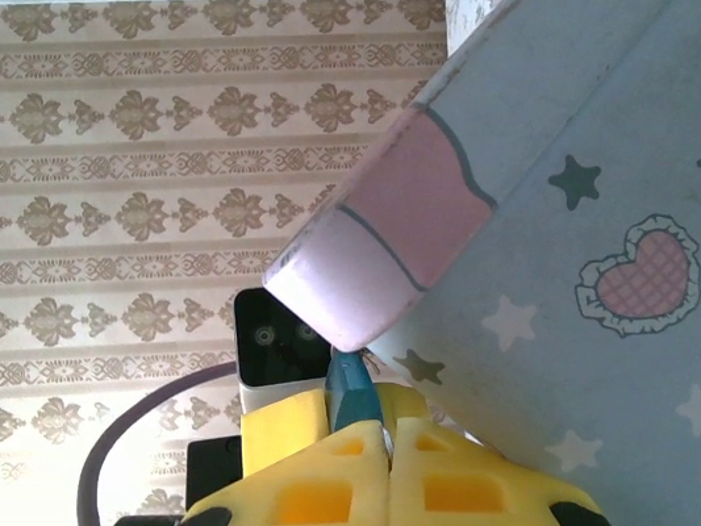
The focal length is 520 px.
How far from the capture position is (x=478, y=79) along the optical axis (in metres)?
0.061

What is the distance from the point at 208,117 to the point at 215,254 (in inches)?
7.55

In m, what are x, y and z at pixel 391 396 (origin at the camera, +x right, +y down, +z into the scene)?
(0.010, 0.034, 0.131)

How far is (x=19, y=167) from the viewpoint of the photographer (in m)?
0.732

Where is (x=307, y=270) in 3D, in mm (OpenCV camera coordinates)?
(-6, 1, 68)

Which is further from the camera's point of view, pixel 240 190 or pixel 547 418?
pixel 240 190

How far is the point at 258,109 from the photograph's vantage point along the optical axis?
72.4 cm

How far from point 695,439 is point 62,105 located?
83.1cm

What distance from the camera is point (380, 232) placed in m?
0.063

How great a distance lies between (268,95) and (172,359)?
39.7cm

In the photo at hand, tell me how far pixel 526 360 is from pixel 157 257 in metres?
0.731

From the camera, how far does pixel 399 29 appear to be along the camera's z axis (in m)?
0.715

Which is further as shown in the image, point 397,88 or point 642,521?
point 397,88

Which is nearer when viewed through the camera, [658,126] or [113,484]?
[658,126]

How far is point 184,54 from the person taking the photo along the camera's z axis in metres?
0.720

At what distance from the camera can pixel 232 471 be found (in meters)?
0.184

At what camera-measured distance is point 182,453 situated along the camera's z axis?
75.0 centimetres

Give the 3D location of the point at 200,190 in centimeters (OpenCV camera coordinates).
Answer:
(-21.0, -10.3, 73.2)

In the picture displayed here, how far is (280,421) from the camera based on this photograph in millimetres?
133

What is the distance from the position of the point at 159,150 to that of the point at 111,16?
0.196 metres

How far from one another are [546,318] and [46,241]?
808 mm
